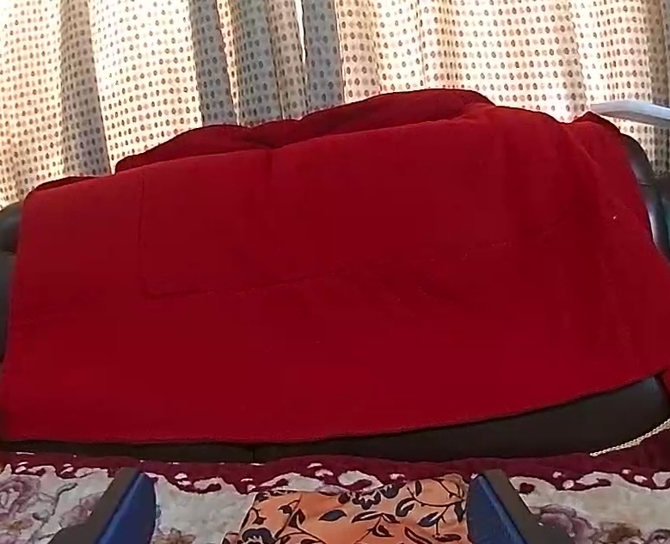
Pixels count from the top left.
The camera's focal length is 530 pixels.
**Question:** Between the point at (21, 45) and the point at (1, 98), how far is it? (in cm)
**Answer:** 15.1

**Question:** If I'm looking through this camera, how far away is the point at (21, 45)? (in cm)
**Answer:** 110.5

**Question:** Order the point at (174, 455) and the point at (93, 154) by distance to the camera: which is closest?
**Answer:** point at (174, 455)

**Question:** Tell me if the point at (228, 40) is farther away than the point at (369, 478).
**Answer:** Yes

